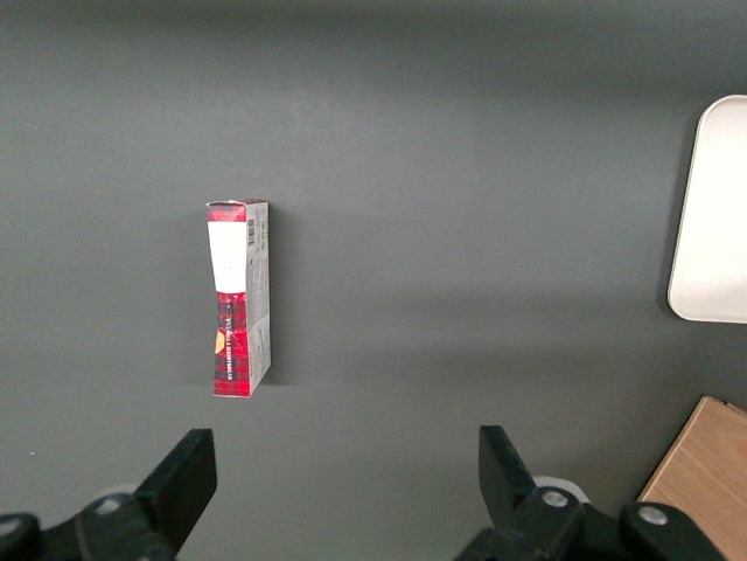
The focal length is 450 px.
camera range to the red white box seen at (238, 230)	43.7 centimeters
